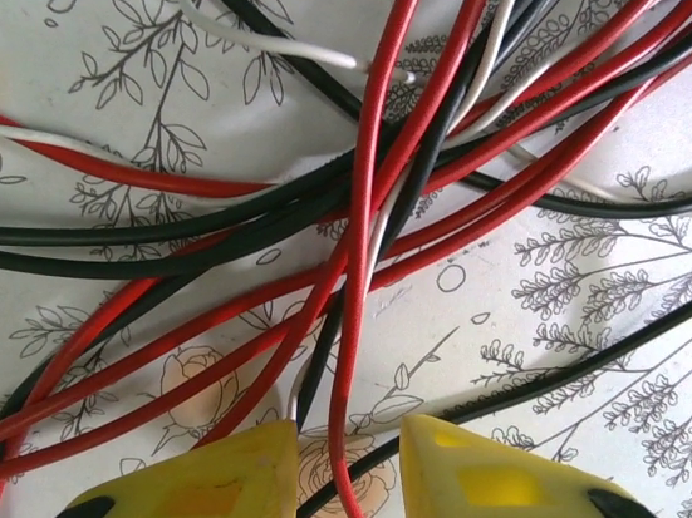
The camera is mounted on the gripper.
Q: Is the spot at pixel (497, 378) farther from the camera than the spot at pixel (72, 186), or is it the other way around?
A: the spot at pixel (497, 378)
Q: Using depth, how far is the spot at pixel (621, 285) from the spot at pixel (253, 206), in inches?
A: roughly 3.3in
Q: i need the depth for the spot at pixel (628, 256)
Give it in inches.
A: roughly 4.3in
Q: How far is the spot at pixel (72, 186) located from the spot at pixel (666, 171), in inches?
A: roughly 4.7in
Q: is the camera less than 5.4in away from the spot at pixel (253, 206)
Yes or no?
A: yes
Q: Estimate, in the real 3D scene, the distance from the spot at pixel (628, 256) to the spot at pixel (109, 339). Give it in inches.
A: roughly 4.4in
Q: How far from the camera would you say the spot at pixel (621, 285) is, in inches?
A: roughly 4.3in
